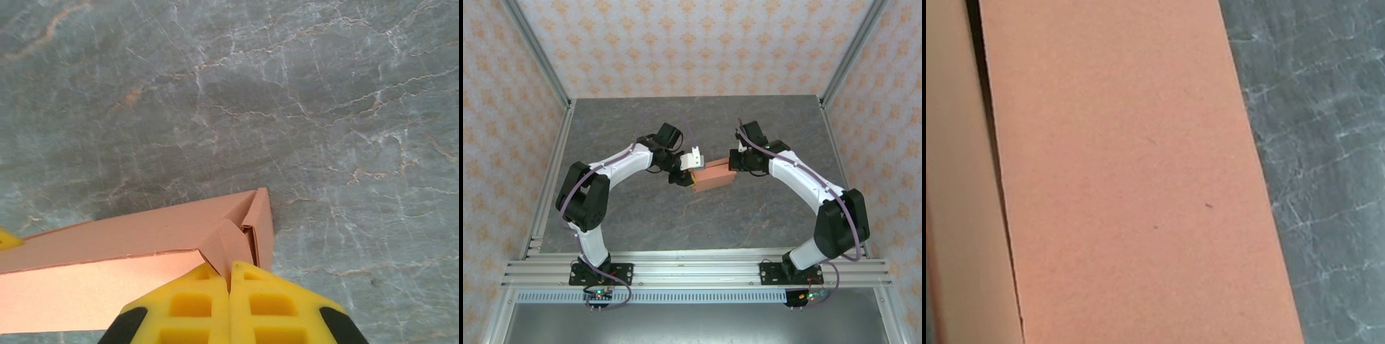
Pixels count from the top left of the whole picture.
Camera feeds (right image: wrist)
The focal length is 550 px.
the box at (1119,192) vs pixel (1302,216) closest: the box at (1119,192)
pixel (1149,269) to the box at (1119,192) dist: 11 mm
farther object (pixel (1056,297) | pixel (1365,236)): pixel (1365,236)
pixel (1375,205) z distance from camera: 190 mm
